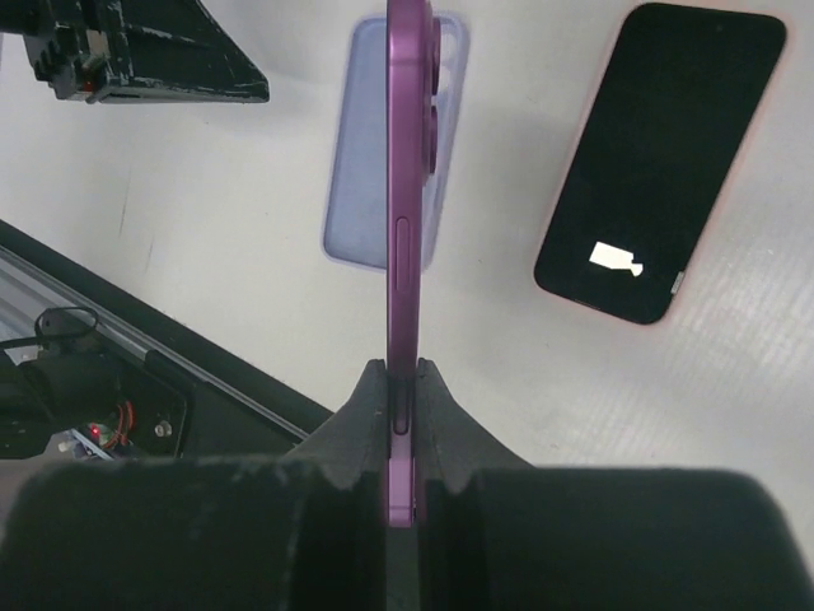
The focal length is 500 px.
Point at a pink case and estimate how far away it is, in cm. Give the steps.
Position in the image: (662, 158)
Opposite edges: (585, 124), (723, 179)
Size in pixels = sqrt((723 - 585)**2 + (179 - 124)**2) = 149 px
Real size ~ 6.9 cm
Distance from the camera = focal length * real size / size in pixels = 500 * 6.9 / 149 = 23.2 cm
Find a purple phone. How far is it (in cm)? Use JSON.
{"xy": [407, 229], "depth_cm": 10.7}
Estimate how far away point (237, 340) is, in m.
0.377
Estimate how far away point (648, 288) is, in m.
0.244
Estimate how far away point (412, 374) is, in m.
0.120
